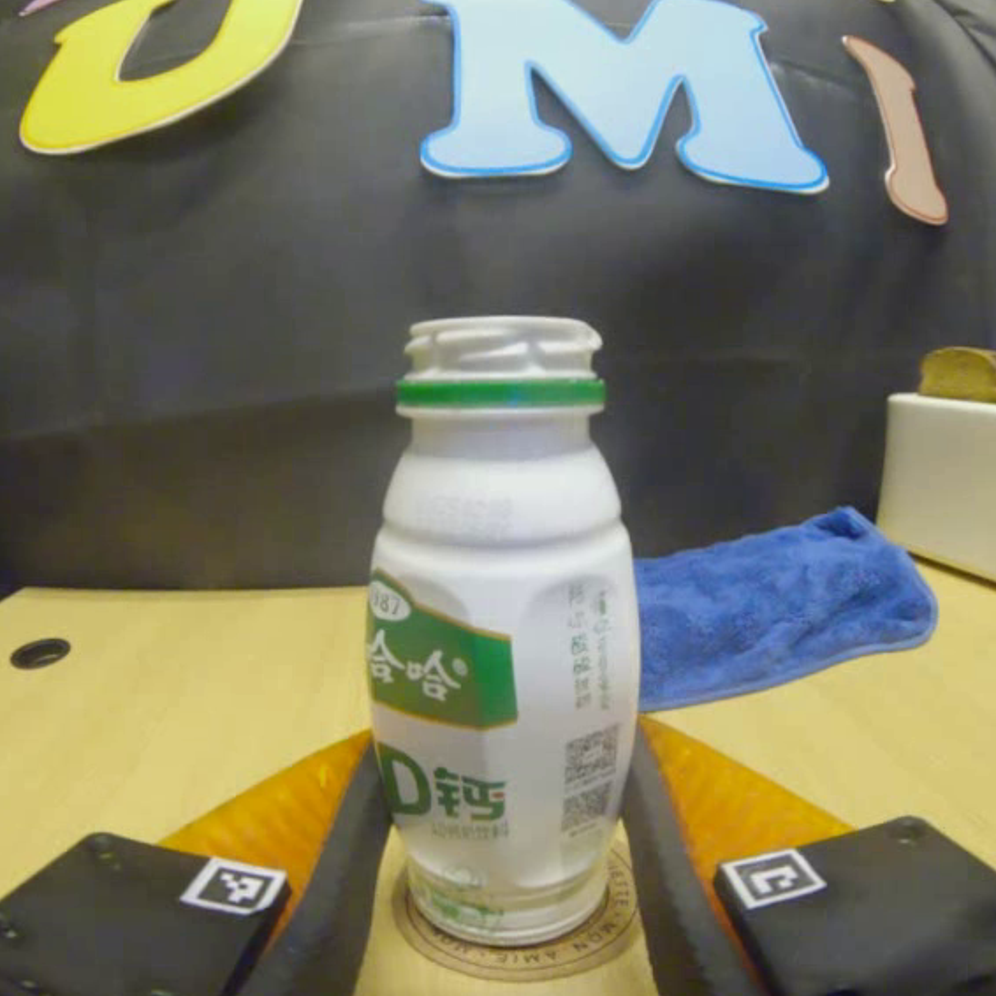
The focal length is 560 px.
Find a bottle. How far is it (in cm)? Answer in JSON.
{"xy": [500, 627], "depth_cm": 8.7}
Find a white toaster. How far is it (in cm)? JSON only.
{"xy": [954, 509], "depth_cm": 39.6}
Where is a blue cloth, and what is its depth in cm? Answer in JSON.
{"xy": [766, 606], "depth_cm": 30.2}
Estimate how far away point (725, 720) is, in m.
0.239
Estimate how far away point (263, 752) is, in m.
0.239
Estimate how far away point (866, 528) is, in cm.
35.3
